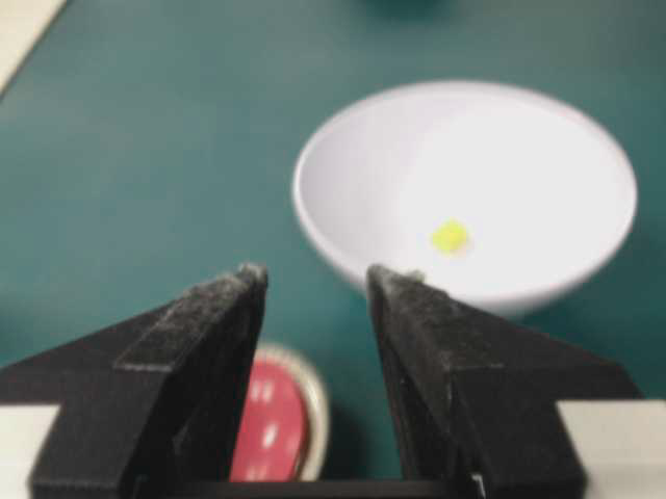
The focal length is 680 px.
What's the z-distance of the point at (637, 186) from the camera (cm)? The depth is 40.4 centimetres.
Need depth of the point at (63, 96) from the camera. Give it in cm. About 52.6 centimetres from the camera.
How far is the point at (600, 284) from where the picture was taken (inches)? Depth: 13.8 inches.
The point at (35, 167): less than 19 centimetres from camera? nope
